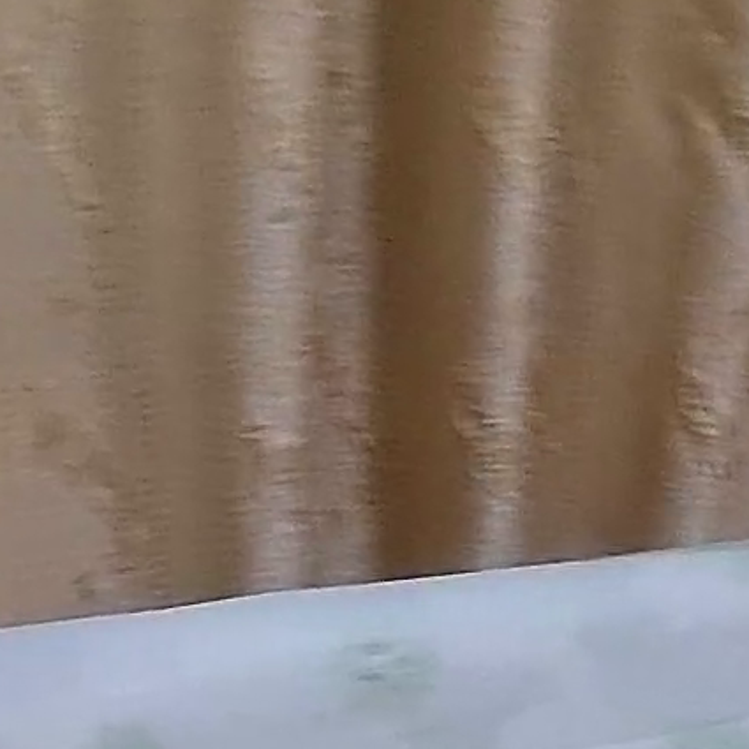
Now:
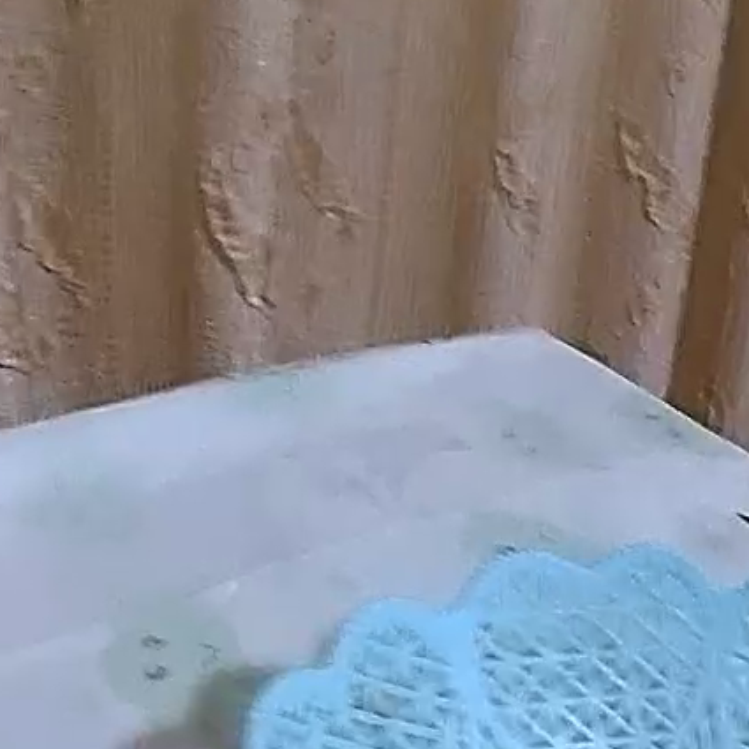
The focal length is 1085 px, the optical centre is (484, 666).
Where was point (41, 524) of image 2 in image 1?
[596, 647]
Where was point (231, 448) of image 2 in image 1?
[738, 607]
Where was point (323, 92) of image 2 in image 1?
out of view
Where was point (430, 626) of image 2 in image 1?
out of view
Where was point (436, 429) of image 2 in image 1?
out of view
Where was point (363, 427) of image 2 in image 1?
out of view
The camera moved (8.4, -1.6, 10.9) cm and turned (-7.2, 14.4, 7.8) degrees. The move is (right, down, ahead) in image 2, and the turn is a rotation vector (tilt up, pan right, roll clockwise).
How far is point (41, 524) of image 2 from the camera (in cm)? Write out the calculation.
Match in image 1: (596, 647)
Lens distortion: too large to triangulate
Depth ≈ 36.9 cm
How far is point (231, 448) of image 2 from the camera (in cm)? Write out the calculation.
Match in image 1: (738, 607)
Lens distortion: too large to triangulate
Depth ≈ 41.9 cm
